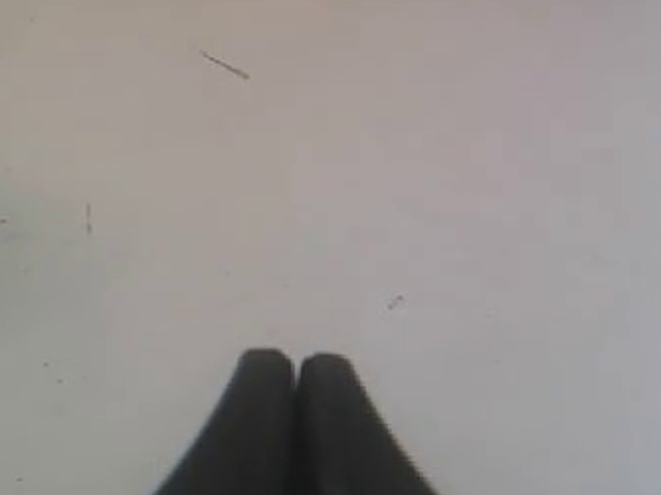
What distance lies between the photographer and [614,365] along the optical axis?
1.048 feet

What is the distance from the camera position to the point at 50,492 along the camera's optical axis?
289 mm

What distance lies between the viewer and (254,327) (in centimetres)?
33.6

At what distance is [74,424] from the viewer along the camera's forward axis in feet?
1.008

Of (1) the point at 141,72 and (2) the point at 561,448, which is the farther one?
(1) the point at 141,72

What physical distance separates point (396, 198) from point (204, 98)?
0.118 metres

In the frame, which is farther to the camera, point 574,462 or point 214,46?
point 214,46

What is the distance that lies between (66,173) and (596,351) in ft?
0.735

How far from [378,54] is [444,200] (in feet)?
0.395

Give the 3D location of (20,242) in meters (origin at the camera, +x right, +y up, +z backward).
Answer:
(-0.119, 0.002, -0.374)

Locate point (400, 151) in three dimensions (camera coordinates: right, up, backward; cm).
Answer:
(3.0, 4.1, -41.3)

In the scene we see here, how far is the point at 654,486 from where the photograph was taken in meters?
0.286

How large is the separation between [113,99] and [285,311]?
168 mm

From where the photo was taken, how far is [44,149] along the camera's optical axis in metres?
0.423

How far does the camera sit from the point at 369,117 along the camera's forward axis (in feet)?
1.422

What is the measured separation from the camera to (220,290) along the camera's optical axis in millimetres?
351

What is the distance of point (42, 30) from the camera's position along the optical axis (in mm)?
508

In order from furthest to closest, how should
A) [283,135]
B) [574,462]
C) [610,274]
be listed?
1. [283,135]
2. [610,274]
3. [574,462]

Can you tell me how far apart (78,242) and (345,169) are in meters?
0.112

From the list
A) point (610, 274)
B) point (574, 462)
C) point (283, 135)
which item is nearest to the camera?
point (574, 462)

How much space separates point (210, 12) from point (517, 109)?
183 millimetres

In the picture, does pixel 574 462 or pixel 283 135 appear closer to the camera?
pixel 574 462

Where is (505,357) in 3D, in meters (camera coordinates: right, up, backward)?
(0.056, -0.035, -0.323)
